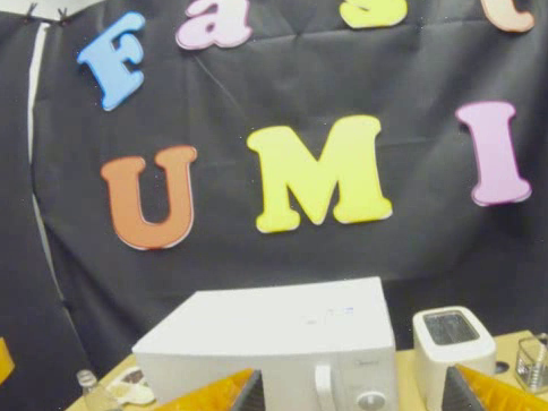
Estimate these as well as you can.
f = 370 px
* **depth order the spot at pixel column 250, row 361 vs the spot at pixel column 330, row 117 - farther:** spot at pixel column 330, row 117
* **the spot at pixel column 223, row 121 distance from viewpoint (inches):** 38.6
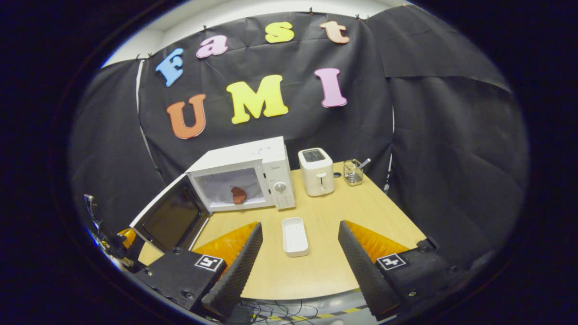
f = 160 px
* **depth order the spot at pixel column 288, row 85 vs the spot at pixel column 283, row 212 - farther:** spot at pixel column 288, row 85
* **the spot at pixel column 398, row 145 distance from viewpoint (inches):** 33.9
